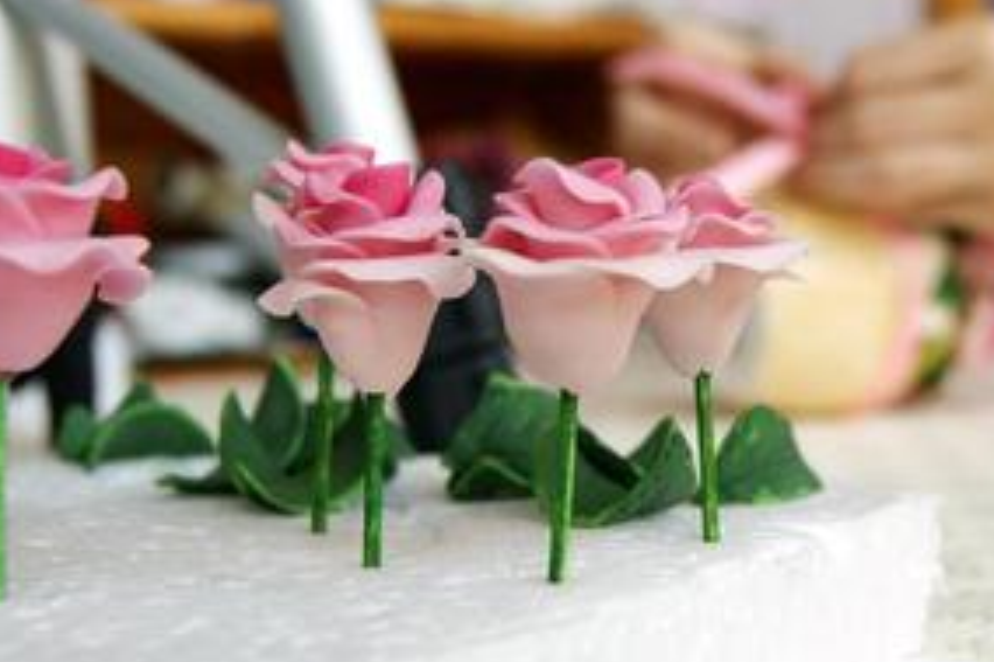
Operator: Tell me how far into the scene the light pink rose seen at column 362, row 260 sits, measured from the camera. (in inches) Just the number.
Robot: 16.1
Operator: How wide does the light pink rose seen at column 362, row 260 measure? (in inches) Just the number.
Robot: 1.3
